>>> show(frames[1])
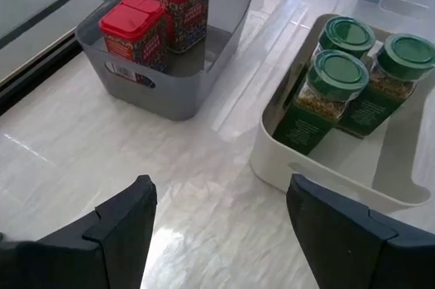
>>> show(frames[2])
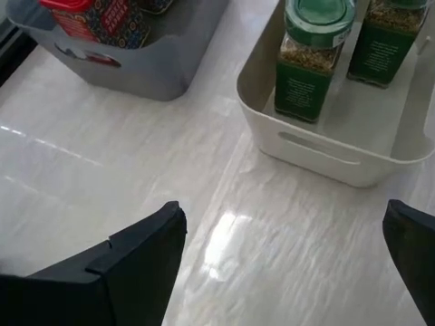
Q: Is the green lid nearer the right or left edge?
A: right
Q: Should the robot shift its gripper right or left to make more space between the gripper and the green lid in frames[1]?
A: left
